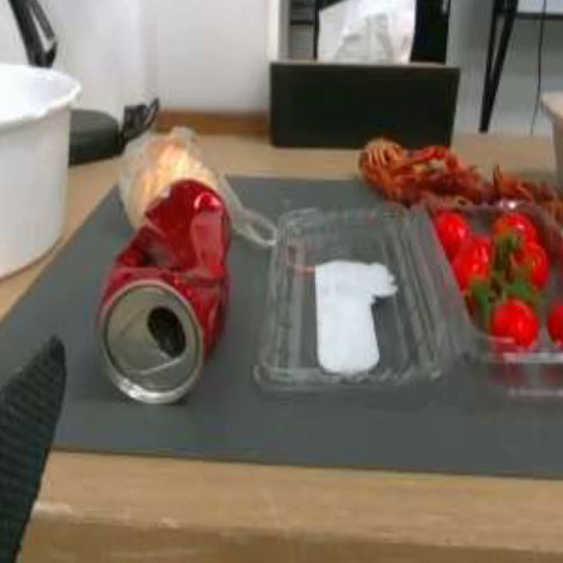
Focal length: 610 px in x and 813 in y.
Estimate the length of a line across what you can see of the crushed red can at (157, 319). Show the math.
Actual size: about 13.2 cm
Edge pixels: (127, 396), (210, 188)
Size in pixels = sqrt((210 - 127)^2 + (396 - 188)^2) = 224 px
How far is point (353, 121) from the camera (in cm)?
76.6
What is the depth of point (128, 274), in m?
0.300
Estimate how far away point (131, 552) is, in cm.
25.3
